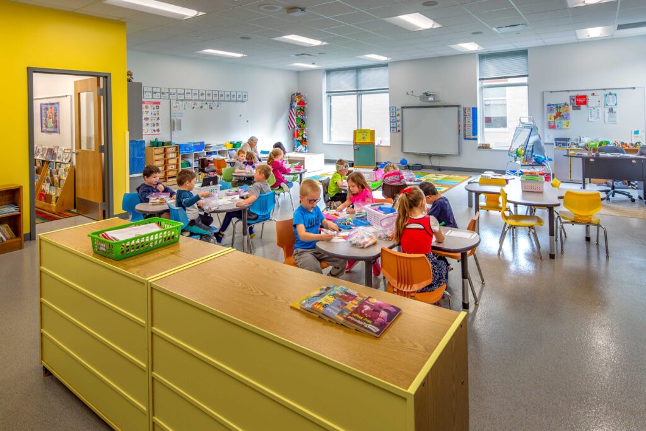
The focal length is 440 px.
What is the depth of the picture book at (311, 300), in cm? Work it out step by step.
Endpoints: (293, 308), (333, 285)
Actual size ≈ 18.0 cm
Size in the image = √((333 - 293)² + (308 - 285)²) = 46 px
Depth = focal length · actual size / size in the image = 440 · 18.0 / 46 = 172.2 cm
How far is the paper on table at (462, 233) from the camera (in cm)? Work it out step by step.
Endpoints: (446, 231), (476, 235)
Actual size ≈ 25.3 cm
Size in the image = √((476 - 446)² + (235 - 231)²) = 30 px
Depth = focal length · actual size / size in the image = 440 · 25.3 / 30 = 371.1 cm
